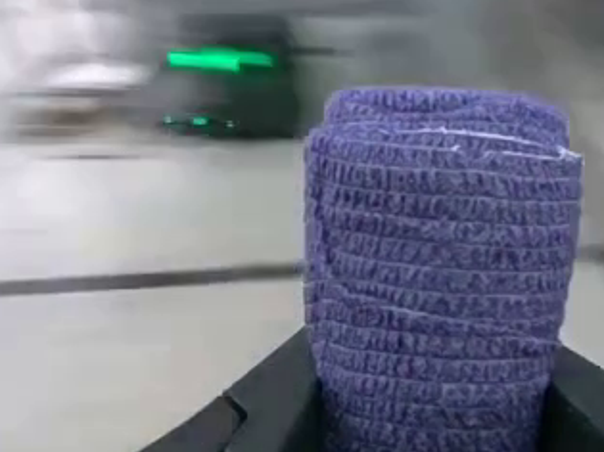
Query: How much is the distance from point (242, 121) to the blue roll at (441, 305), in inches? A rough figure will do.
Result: About 105 in.
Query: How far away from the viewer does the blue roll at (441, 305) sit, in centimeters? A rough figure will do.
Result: Roughly 7 cm from the viewpoint.
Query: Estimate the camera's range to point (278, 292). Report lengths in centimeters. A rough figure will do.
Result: I'd estimate 197 cm.
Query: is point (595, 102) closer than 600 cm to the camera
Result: yes
